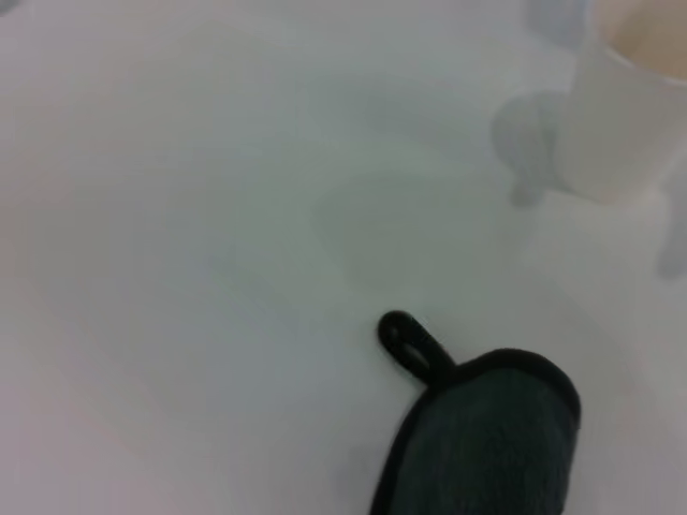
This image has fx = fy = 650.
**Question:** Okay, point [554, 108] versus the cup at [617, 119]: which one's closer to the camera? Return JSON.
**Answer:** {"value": "cup at [617, 119]"}

